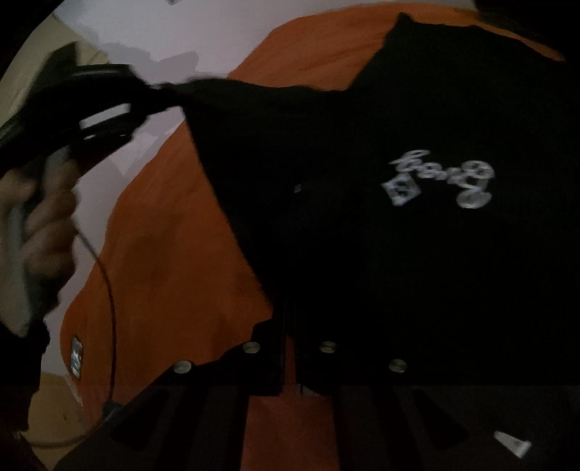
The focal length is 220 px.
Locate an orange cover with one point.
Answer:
[163,253]

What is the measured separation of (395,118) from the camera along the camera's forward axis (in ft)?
0.49

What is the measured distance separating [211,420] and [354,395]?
4.3 centimetres

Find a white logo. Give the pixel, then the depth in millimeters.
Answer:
(439, 178), 116 millimeters

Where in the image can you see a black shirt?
(398, 272)

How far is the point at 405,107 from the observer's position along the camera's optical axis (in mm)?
147

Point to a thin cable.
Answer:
(114, 326)

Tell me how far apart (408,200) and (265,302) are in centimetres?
11.7

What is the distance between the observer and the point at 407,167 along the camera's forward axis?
13.2 cm

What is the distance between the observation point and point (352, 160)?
157 mm

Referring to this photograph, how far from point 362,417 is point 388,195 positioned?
12.7 centimetres

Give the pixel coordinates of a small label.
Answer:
(75, 356)

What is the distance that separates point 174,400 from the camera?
0.05 meters

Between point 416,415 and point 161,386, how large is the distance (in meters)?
0.08

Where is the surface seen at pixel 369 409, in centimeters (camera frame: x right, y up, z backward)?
(2.3, -4.8, -4.9)

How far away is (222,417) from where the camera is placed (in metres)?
0.05

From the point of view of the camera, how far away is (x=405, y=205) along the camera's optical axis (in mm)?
125

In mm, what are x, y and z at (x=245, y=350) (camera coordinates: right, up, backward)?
(-17, -42, -82)

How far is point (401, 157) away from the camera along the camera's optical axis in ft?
0.45
